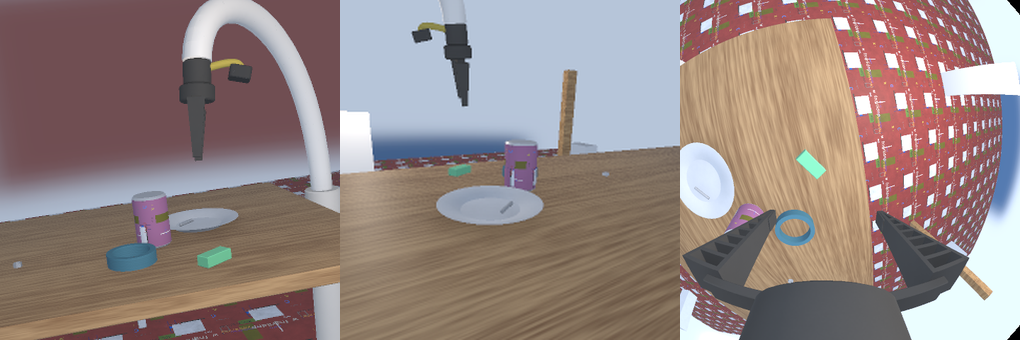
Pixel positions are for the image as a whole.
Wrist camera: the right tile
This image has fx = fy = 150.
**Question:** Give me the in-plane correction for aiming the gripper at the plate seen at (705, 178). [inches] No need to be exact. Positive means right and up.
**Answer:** (-11, 0)

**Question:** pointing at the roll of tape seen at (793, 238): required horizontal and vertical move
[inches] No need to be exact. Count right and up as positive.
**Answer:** (-3, -7)

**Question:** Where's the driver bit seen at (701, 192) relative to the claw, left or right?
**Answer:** left

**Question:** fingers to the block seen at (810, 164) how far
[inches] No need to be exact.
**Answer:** 7

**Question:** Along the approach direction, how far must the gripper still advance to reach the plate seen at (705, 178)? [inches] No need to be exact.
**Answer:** 5

